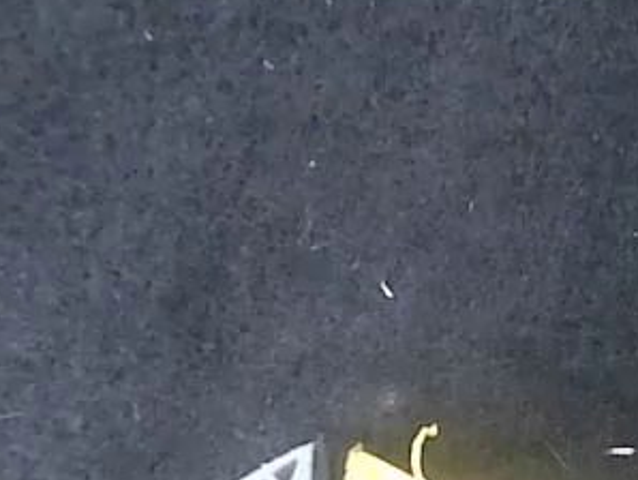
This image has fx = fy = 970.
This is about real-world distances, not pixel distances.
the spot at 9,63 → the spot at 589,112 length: 0.075 m
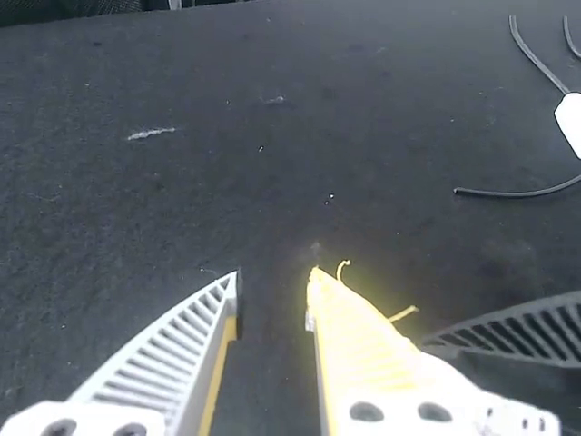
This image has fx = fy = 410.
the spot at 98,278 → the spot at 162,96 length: 0.150 m
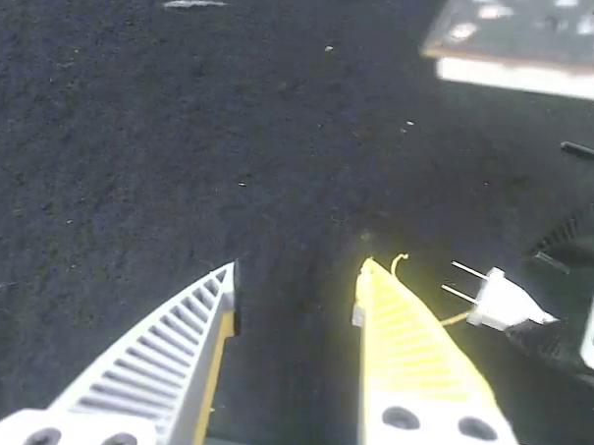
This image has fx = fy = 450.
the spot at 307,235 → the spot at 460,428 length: 0.120 m
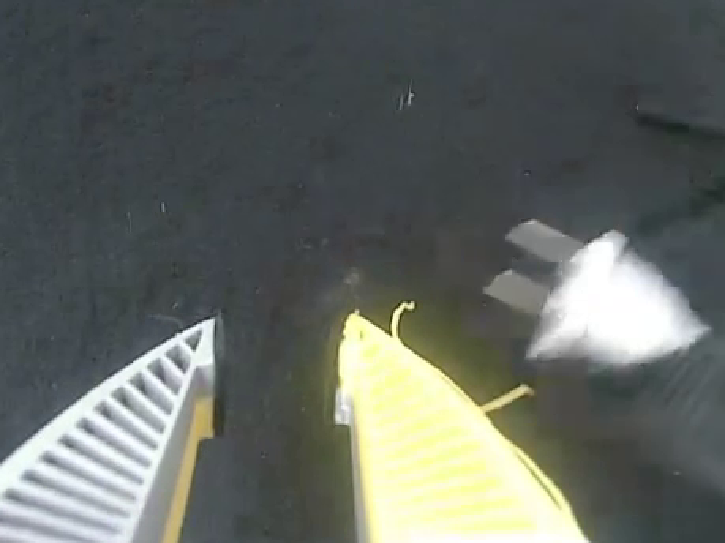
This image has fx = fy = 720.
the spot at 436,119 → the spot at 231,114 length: 0.068 m
